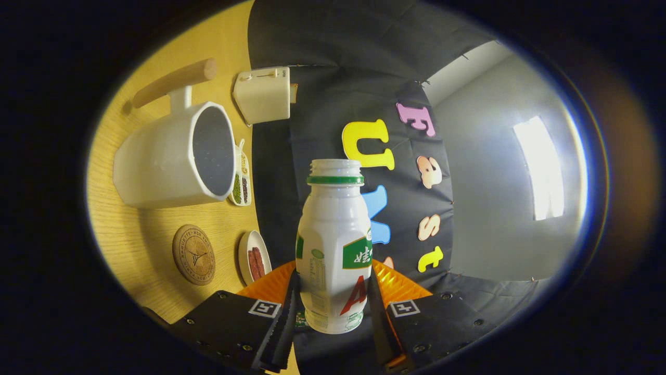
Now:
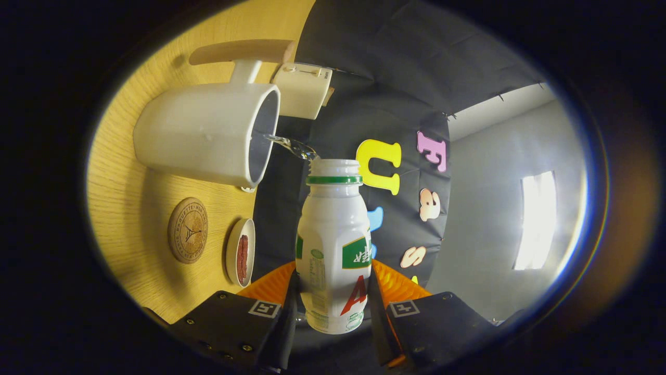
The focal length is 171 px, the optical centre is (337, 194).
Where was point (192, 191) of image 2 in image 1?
[185, 219]
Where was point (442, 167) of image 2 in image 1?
[431, 132]
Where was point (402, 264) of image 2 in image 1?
[421, 237]
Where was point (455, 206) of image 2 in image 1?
[456, 167]
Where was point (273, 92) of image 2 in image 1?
[212, 109]
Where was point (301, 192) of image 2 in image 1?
[299, 193]
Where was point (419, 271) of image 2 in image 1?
[440, 240]
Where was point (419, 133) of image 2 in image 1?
[398, 105]
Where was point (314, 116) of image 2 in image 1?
[287, 115]
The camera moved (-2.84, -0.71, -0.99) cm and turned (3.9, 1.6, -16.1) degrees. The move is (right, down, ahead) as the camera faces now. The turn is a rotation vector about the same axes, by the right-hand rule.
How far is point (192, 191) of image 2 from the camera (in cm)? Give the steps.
In image 1: (185, 219)
Lens distortion: too large to triangulate
Depth ≈ 17.7 cm
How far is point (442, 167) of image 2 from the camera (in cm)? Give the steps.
In image 1: (431, 132)
Lens distortion: too large to triangulate
Depth ≈ 127.2 cm
